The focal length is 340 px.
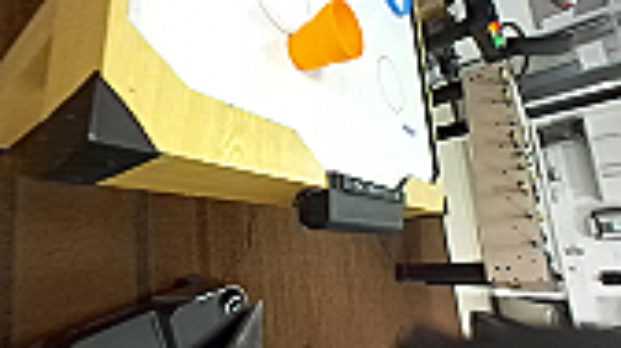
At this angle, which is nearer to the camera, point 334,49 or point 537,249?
point 334,49

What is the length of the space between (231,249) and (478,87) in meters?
1.935

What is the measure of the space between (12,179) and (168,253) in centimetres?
44.1

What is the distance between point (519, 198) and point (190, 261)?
176.4cm

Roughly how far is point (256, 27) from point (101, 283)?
840 millimetres

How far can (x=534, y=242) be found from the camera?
1785 millimetres

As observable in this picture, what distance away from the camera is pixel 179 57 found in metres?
0.323

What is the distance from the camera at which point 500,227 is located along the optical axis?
1.905 metres

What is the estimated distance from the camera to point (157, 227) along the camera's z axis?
1.052 metres

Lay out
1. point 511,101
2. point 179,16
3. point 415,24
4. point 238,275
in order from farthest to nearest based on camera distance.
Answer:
point 511,101 > point 238,275 > point 415,24 > point 179,16

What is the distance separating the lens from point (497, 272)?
73.26 inches

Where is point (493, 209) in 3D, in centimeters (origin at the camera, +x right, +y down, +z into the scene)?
(106.9, 20.4, 195.4)

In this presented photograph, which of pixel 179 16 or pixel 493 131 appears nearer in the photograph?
pixel 179 16

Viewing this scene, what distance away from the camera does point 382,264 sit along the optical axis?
2.116 metres

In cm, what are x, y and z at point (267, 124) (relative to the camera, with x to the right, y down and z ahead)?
(-4.6, -5.5, 36.7)

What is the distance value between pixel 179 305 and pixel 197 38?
2.222 ft

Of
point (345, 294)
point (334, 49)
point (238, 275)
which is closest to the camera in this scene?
point (334, 49)

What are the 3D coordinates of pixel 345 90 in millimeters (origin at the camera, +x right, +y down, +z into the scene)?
(61, -144, 577)

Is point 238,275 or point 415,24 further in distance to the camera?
point 238,275

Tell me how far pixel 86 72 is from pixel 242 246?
1101 millimetres

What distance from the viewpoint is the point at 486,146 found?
2.089 metres

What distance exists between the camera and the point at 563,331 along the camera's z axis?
0.578 feet

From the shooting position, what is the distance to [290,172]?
14.94 inches
